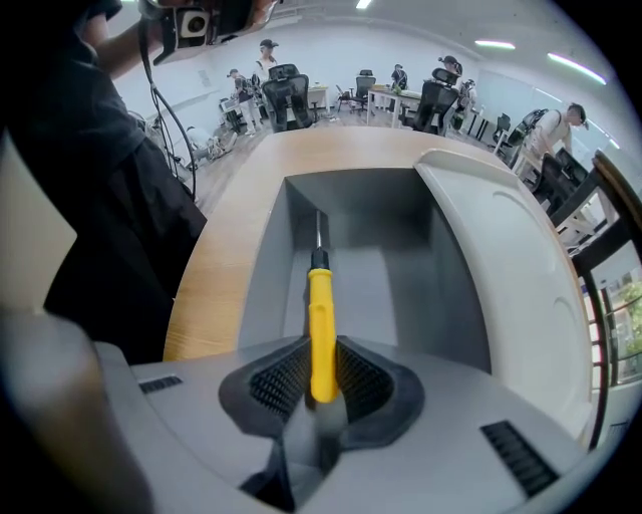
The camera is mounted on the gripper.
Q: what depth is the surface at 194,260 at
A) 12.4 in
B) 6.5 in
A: B
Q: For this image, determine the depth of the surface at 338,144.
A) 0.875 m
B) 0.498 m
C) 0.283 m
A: C
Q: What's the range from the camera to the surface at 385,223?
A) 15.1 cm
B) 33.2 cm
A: A
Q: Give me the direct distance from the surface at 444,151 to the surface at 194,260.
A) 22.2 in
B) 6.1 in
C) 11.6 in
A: C
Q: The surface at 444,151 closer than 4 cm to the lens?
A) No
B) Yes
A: A
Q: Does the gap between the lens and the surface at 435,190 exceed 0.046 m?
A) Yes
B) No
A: A
